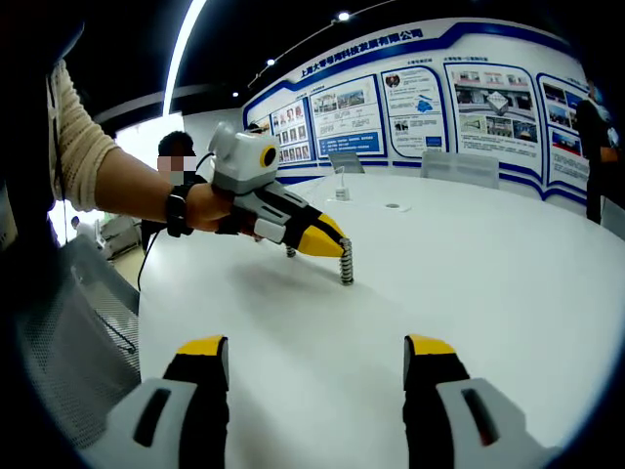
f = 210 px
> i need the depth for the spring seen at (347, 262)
Its depth is about 23.6 centimeters.
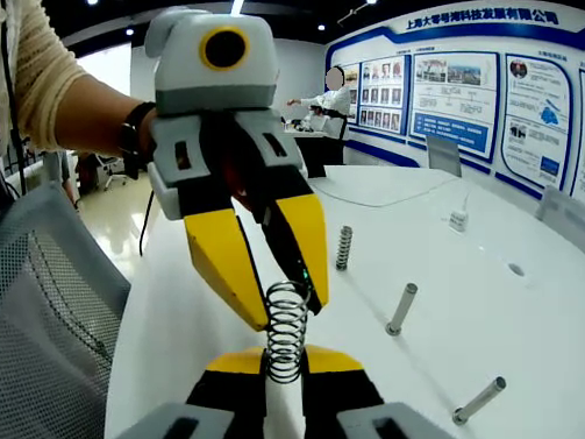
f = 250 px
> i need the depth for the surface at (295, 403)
Its depth is about 14.6 centimeters.
